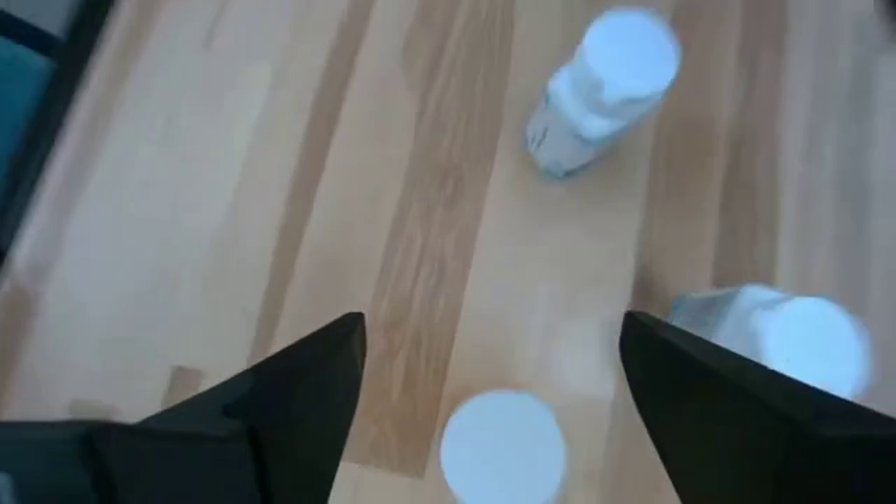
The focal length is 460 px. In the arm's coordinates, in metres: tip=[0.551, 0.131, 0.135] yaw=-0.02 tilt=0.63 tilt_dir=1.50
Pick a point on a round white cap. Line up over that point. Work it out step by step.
Round white cap: at (501, 454)
Going straight down, the gripper lands at: (467, 359)
Offset right in the image ≈ 0.008 m
Offset up in the image ≈ -0.036 m
Image right, in the arm's axes = (cos(yaw), sin(yaw)) = (cos(-0.02), sin(-0.02)) = (1.000, -0.020)
Image up, in the arm's axes = (-sin(yaw), cos(yaw)) = (0.020, 1.000)
Move = offset right × image right + offset up × image up = 0.008 × (1.000, -0.020) + (-0.036) × (0.020, 1.000) = (0.007, -0.036) m
New position = tip + move = (0.551, 0.131) + (0.007, -0.036) = (0.558, 0.095) m
Distance to move = √(0.007² + (-0.036)²) = 0.037 m
Lined up before moving (within 0.02 m)? 0.037 ≥ 0.02, so no
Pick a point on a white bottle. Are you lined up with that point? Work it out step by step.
White bottle: at (608, 86)
Going straight down, the gripper lands at: (467, 359)
Offset right in the image ≈ 0.050 m
Offset up in the image ≈ 0.099 m
Image right, in the arm's axes = (cos(yaw), sin(yaw)) = (cos(-0.02), sin(-0.02)) = (1.000, -0.020)
Image up, in the arm's axes = (-sin(yaw), cos(yaw)) = (0.020, 1.000)
Move = offset right × image right + offset up × image up = 0.050 × (1.000, -0.020) + 0.099 × (0.020, 1.000) = (0.052, 0.098) m
New position = tip + move = (0.551, 0.131) + (0.052, 0.098) = (0.603, 0.229) m
Distance to move = √(0.052² + 0.098²) = 0.111 m
Lined up (within 0.02 m)? 0.111 ≥ 0.02, so no
